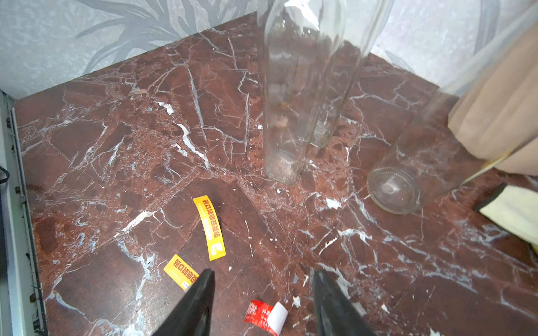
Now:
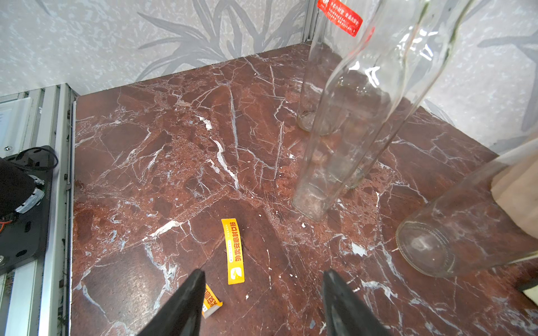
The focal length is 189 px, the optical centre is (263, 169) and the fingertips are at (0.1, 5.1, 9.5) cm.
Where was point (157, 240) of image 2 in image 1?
[129, 233]
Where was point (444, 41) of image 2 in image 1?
out of view
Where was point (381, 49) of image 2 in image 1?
out of view
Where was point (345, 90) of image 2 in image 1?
[282, 35]
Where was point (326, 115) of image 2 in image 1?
[272, 69]
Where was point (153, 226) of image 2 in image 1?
[124, 221]
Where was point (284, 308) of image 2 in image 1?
[267, 270]
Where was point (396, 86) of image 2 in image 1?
[332, 19]
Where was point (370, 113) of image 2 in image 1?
[311, 56]
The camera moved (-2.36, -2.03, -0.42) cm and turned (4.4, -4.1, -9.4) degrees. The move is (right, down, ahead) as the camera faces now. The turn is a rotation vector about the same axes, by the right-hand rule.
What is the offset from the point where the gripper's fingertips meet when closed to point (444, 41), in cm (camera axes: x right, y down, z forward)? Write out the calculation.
Same point in image 1: out of view, so can't triangulate
Depth by eye ≈ 16.2 cm
Right of the camera ≈ 15.6 cm
Down from the camera ≈ -10.2 cm
Offset = (right, down, depth) - fingertips = (15.6, -10.2, 16.2) - (0.1, 5.1, 9.5) = (15.5, -15.3, 6.7) cm
Is that point where the fingertips would close? no
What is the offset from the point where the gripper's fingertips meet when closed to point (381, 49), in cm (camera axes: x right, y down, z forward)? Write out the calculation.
Same point in image 1: out of view, so can't triangulate
Depth by eye ≈ 12.6 cm
Right of the camera ≈ 7.9 cm
Down from the camera ≈ -7.5 cm
Offset = (right, down, depth) - fingertips = (7.9, -7.5, 12.6) - (0.1, 5.1, 9.5) = (7.8, -12.6, 3.1) cm
Is that point where the fingertips would close? no
